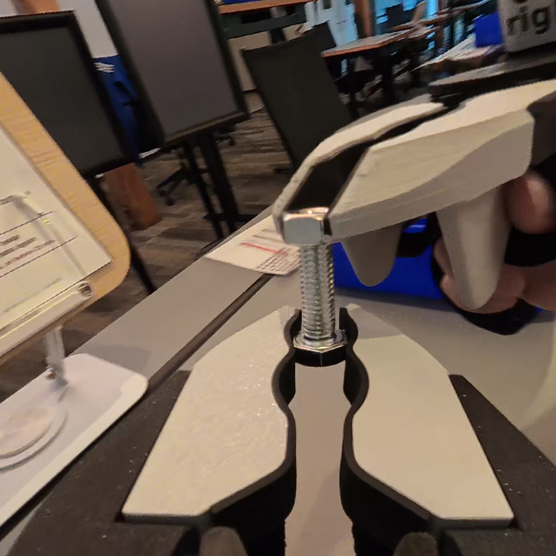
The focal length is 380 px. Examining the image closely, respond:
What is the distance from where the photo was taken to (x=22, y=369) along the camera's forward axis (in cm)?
190.2

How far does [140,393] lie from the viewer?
431mm

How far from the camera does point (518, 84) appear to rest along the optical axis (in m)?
0.135

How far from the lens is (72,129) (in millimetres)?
1016

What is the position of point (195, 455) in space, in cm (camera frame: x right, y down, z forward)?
(-1.5, 3.5, 7.1)

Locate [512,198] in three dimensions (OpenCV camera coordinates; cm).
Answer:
(7.3, -2.3, 11.4)

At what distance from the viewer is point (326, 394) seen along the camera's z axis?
36.7 centimetres

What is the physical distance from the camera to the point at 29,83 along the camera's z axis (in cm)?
94.9

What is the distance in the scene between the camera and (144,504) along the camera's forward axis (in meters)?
0.062

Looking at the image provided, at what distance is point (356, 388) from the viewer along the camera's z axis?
0.092 metres

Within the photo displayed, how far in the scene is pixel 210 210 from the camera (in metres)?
2.205

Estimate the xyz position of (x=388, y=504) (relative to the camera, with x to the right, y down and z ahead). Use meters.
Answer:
(0.020, 0.040, 0.060)
